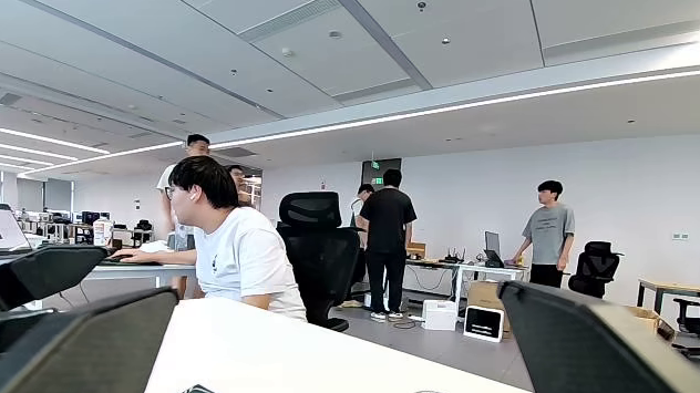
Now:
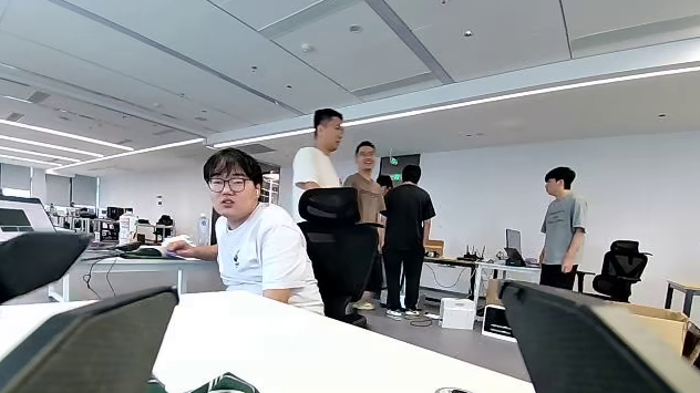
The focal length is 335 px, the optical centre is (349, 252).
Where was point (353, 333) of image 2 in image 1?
[332, 339]
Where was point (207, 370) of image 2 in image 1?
[181, 382]
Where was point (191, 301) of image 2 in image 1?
hidden
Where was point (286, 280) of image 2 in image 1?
[265, 285]
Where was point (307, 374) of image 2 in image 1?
[282, 382]
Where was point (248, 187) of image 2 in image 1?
moved
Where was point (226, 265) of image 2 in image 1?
[204, 271]
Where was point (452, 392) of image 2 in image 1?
out of view
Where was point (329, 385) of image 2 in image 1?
out of view
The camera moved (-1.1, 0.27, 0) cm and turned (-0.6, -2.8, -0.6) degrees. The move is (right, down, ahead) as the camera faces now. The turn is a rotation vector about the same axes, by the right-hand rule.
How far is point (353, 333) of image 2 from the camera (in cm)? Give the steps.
Match in image 1: (332, 339)
Lens distortion: small
With the camera's turn undone = (332, 339) rotated by (0.6, 2.8, 0.6) degrees = (348, 335)
Parallax in x = 348 - 353 = -5 px, too small to triangulate
Estimated depth ≈ 57.6 cm
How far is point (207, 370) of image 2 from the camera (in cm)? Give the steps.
Match in image 1: (181, 382)
Lens distortion: small
With the camera's turn undone = (181, 382) rotated by (0.6, 2.8, 0.6) degrees = (200, 373)
Parallax in x = 200 - 207 = -7 px, too small to triangulate
Estimated depth ≈ 40.3 cm
